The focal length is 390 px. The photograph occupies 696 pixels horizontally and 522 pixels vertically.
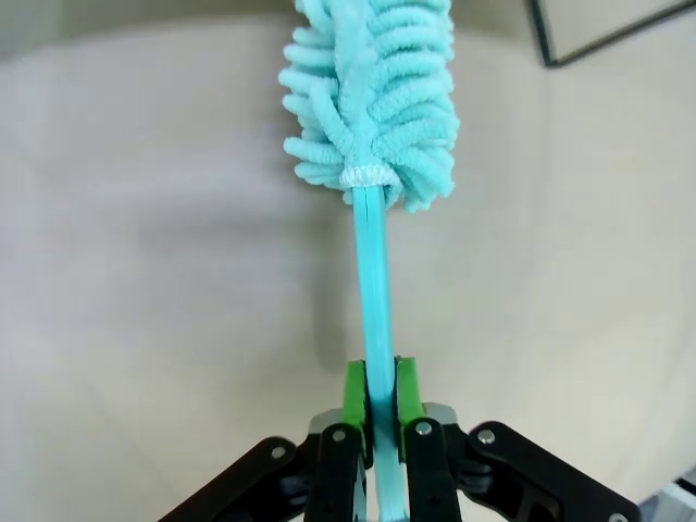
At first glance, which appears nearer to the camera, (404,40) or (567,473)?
(567,473)

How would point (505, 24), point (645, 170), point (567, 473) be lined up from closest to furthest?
point (567, 473), point (505, 24), point (645, 170)

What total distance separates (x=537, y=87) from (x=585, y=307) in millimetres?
156

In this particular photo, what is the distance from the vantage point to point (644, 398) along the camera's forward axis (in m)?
0.278

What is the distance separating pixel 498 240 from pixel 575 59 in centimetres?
15.8

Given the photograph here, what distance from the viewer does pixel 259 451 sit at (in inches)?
3.79

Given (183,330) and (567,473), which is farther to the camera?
(183,330)

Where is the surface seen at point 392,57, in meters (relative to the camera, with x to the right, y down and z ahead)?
(0.015, -0.078, 0.132)

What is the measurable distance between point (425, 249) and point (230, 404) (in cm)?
13.7

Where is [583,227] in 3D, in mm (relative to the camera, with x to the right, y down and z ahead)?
(160, -27, 241)

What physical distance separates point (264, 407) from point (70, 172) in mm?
168

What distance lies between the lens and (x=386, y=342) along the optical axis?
0.132m

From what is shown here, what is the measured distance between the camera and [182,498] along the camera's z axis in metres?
0.198

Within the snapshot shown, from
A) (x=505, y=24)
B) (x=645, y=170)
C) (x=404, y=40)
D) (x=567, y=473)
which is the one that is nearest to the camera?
(x=567, y=473)

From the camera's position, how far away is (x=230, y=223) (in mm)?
192

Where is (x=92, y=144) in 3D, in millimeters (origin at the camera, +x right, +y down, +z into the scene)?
(-138, -65, 171)

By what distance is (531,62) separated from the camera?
22.3 centimetres

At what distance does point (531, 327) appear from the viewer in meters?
0.237

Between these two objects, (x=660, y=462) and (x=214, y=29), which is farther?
(x=660, y=462)

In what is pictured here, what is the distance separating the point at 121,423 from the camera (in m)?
0.186

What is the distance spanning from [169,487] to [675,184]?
1.510 feet

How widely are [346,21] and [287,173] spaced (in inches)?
3.38

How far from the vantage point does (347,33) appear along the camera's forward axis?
0.130 m
